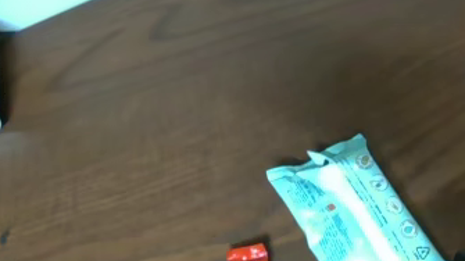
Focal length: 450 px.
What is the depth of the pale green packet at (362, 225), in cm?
32.6
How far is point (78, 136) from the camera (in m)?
0.478
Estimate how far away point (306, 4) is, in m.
0.457
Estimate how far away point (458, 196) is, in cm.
34.1
